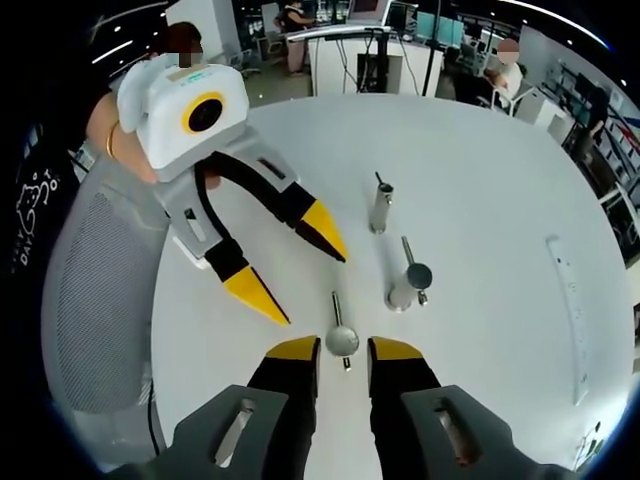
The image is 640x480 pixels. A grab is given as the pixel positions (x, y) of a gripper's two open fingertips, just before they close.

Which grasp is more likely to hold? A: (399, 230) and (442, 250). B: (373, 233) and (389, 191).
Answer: B

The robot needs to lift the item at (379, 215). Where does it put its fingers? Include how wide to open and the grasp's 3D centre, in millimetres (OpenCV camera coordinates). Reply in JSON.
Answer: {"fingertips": [[360, 200], [401, 219]], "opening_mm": 43, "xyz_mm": [46, -33, 197]}

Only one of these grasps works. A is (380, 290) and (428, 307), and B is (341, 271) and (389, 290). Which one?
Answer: A

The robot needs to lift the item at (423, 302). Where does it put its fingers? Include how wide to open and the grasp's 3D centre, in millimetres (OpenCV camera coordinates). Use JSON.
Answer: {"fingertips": [[380, 316], [428, 263]], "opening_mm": 61, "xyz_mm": [58, 35, 157]}

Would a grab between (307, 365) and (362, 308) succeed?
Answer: Yes

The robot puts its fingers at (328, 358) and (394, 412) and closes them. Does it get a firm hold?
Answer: No

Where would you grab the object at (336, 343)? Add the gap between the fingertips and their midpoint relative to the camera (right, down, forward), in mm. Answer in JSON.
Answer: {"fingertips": [[312, 344], [372, 341]], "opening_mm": 43, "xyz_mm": [7, 70, 140]}

